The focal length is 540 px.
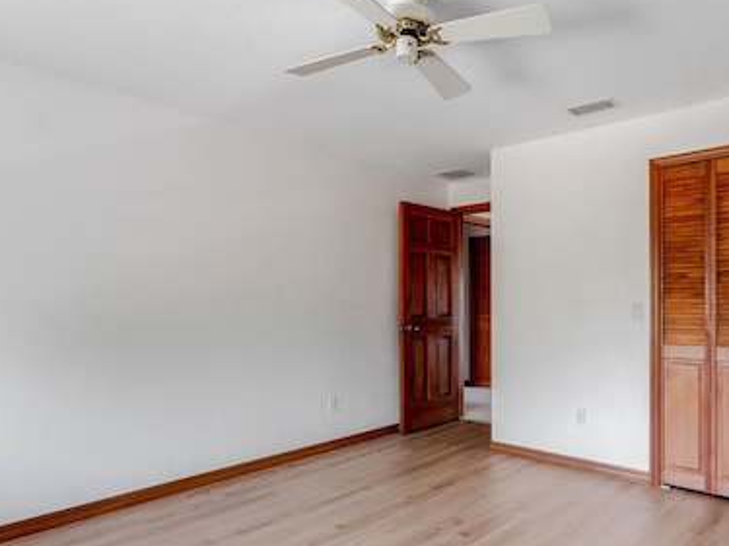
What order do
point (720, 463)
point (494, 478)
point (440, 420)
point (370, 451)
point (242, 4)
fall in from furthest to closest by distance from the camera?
1. point (440, 420)
2. point (370, 451)
3. point (494, 478)
4. point (720, 463)
5. point (242, 4)

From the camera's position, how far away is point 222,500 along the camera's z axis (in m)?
3.48

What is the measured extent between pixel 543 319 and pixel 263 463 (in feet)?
7.77

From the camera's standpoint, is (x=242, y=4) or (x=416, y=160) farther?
(x=416, y=160)

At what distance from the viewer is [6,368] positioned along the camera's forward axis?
121 inches

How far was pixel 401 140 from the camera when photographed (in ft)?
14.1

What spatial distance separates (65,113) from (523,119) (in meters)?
2.81

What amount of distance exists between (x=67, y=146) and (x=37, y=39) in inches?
24.4

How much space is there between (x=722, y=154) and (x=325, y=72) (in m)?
2.45

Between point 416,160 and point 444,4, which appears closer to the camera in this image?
point 444,4

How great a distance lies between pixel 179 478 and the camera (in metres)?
3.68

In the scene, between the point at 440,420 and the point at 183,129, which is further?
the point at 440,420

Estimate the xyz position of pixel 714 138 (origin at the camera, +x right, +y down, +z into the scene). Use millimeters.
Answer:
(2214, -846, 3223)

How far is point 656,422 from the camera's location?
337 cm

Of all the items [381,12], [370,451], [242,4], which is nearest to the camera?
[381,12]

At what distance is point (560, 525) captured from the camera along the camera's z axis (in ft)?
9.28

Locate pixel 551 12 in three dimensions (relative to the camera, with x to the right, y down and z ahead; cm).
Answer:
(83, -114, 234)

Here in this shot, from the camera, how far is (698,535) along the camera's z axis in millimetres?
2614

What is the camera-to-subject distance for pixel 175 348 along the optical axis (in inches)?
146

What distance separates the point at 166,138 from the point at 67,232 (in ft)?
2.84

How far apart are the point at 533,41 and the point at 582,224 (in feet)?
5.47

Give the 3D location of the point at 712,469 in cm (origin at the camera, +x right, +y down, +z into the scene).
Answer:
(218, 123, 311)

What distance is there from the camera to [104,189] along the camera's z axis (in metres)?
3.46
